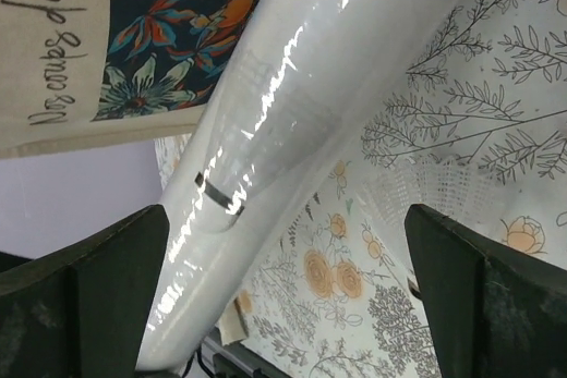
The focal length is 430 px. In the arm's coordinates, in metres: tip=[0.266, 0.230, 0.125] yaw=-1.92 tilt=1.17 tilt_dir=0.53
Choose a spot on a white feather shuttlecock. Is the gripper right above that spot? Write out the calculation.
White feather shuttlecock: pixel (457, 190)
Spot straight below the gripper: (488, 175)
Error right in the picture: about -0.017 m
Error up in the picture: about -0.012 m
Picture right, in the arm's axes = (cos(yaw), sin(yaw)) = (cos(-1.92), sin(-1.92)) = (-0.342, -0.940)
Picture up, in the arm's axes = (-sin(yaw), cos(yaw)) = (0.940, -0.342)
Move = error right * picture right + error up * picture up = -0.017 * (-0.342, -0.940) + (-0.012) * (0.940, -0.342) = (-0.005, 0.020) m
New position = tip + move = (0.266, 0.230) + (-0.005, 0.020) = (0.261, 0.250) m
Length of the move = sqrt((-0.005)^2 + 0.020^2) = 0.021 m
Lined up (within 0.02 m)? 0.021 >= 0.02, so no
